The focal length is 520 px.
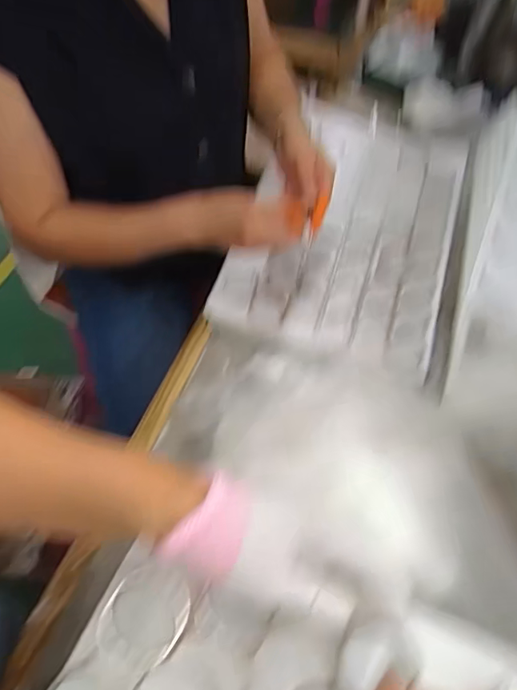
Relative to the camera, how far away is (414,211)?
809 mm

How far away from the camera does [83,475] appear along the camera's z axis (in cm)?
28.8

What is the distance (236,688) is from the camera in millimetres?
311

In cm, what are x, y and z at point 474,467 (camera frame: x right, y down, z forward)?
(25.9, 14.7, 62.1)

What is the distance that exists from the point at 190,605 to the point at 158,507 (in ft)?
0.301

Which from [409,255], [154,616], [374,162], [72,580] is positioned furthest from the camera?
[374,162]

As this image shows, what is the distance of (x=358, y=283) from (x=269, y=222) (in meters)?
0.205

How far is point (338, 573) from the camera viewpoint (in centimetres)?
30.1

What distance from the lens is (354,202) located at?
821 mm

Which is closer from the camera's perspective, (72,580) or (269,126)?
(72,580)

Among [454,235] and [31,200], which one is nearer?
[31,200]

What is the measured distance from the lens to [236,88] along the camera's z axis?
774 millimetres

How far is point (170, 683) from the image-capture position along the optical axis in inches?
12.23

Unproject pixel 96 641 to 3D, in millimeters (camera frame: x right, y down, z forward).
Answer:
(-101, 184, 322)

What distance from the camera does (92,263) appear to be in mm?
696

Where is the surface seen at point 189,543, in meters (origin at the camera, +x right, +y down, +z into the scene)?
(-0.036, 0.103, 0.270)

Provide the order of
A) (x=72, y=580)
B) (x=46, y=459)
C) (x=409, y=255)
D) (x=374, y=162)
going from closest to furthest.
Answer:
(x=46, y=459)
(x=72, y=580)
(x=409, y=255)
(x=374, y=162)

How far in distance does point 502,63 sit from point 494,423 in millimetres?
694

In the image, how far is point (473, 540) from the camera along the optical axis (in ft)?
2.030

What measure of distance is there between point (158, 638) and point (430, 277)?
0.597 metres

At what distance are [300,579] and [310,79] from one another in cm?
129.5

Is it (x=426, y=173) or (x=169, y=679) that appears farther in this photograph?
(x=426, y=173)

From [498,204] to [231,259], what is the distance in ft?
1.073
